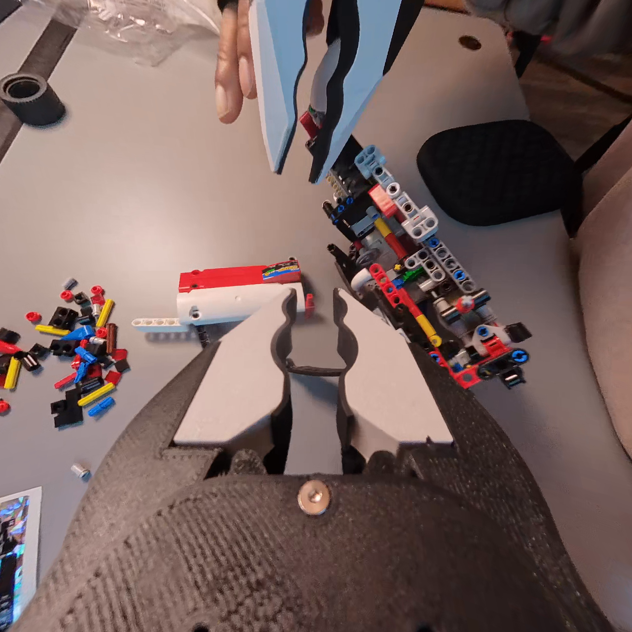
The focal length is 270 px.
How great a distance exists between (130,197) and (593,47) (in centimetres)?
43.2

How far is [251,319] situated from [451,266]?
0.118 meters

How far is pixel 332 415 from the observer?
208 millimetres

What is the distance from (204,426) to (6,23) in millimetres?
546

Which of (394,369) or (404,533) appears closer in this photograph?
(404,533)

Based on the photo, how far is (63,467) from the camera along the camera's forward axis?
17.8cm

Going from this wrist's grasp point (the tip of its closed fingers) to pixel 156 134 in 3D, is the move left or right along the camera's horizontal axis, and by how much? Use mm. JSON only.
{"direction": "left", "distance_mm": 168}

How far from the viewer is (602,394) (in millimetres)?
240

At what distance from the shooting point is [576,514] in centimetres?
20.3

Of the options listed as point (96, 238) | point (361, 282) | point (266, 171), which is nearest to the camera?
point (361, 282)

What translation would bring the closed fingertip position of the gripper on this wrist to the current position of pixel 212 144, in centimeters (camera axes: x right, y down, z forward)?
(-11.0, -17.0, 13.1)

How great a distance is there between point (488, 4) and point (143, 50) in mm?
365

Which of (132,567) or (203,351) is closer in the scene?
(132,567)

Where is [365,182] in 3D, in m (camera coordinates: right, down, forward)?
(0.033, -0.088, 0.175)

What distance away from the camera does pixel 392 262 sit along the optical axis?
19.3 cm

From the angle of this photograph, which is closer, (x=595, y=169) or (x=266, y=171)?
(x=266, y=171)

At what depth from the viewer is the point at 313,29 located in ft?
0.545

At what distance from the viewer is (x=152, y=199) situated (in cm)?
25.3

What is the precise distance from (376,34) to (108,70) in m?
0.344

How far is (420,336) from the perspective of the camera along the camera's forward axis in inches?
5.99

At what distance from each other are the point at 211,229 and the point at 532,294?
12.64 inches

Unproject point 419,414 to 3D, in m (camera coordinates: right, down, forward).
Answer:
(0.027, 0.026, 0.070)

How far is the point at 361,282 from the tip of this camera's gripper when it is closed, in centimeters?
3.8

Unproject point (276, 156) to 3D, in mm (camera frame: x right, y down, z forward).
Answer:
(-22, -86, 143)

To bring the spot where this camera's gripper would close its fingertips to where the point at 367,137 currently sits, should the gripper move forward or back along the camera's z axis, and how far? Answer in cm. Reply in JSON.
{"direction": "forward", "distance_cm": 16.0}

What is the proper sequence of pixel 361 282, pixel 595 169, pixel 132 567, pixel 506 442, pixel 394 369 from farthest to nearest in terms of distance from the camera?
pixel 595 169
pixel 361 282
pixel 394 369
pixel 506 442
pixel 132 567

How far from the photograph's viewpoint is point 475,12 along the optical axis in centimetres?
23.8
